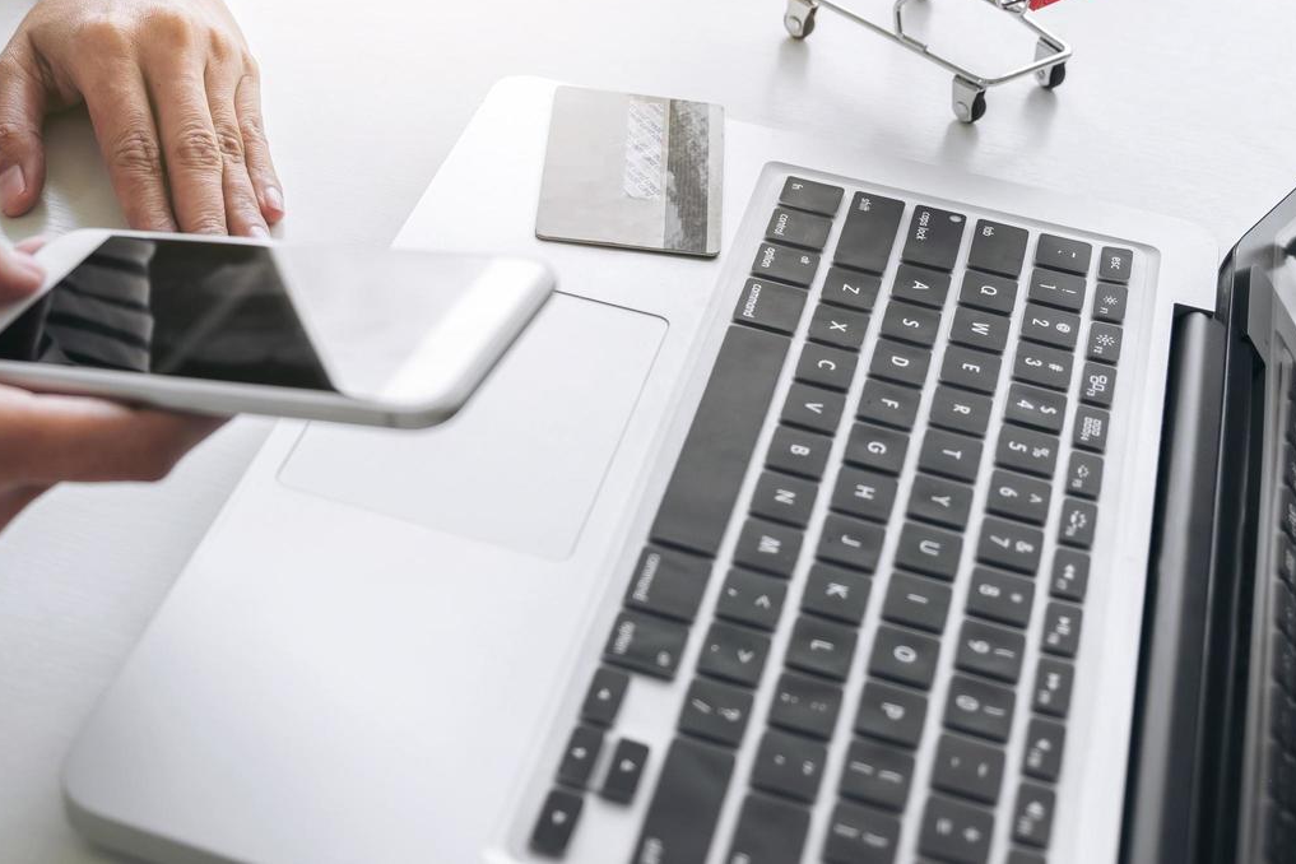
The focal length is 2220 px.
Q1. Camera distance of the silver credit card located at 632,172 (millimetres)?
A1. 658

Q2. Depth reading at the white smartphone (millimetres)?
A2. 531

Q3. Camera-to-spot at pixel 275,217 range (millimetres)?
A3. 669

